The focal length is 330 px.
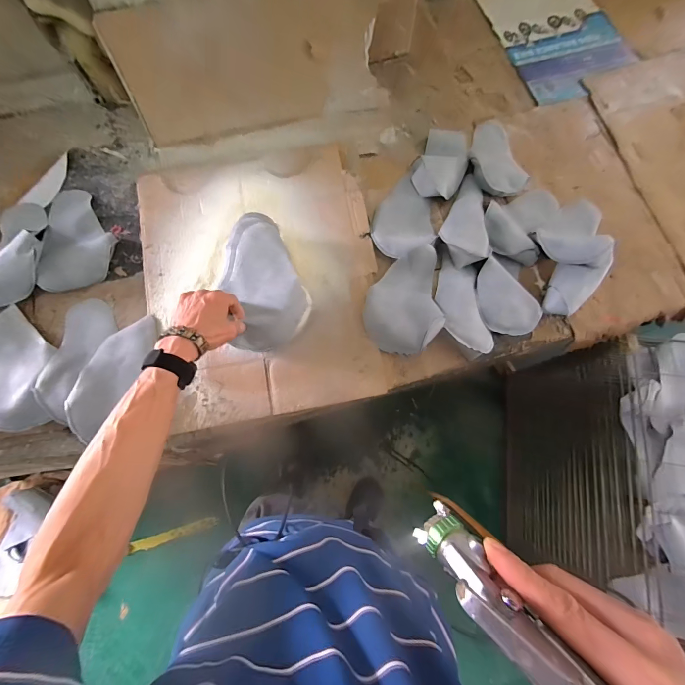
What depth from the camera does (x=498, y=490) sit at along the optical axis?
1394 millimetres

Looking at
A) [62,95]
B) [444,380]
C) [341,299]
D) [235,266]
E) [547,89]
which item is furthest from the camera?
[444,380]

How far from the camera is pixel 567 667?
6.47 inches

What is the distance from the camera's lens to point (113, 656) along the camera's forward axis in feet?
3.815

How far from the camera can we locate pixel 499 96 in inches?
38.89

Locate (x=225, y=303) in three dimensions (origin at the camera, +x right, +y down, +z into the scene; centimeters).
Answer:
(-17.6, -5.9, 49.7)

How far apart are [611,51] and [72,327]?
1.669m

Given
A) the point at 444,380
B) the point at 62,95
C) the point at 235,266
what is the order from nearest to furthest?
the point at 235,266
the point at 62,95
the point at 444,380

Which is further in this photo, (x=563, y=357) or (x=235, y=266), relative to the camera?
(x=563, y=357)

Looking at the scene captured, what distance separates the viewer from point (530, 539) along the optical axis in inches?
43.28

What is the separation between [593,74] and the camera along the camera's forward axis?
39.95 inches

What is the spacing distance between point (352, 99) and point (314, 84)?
102mm

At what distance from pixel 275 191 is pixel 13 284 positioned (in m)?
0.587

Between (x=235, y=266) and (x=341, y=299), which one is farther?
(x=341, y=299)

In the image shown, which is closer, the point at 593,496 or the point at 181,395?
the point at 181,395

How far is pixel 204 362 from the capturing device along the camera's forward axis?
71.3cm

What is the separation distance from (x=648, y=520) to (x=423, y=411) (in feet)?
2.714

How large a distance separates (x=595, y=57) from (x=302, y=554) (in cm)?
153.6

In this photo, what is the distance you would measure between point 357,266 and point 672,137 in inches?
41.24

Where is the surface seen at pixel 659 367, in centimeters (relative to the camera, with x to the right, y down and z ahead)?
(78.6, 6.3, 81.9)

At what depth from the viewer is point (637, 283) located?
32.64 inches

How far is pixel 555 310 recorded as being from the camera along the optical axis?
766 mm

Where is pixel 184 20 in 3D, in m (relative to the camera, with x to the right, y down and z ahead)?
(-0.331, -0.676, 0.692)
